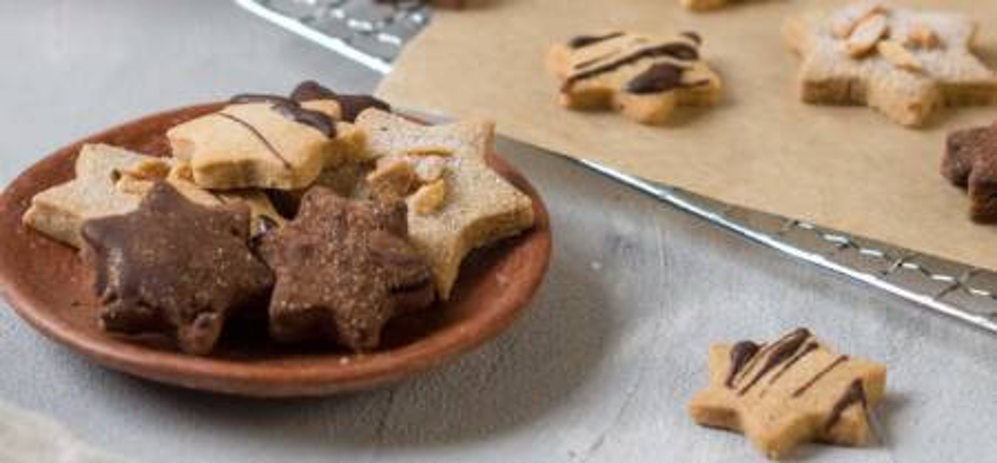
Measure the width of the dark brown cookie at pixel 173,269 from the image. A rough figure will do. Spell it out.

five centimetres

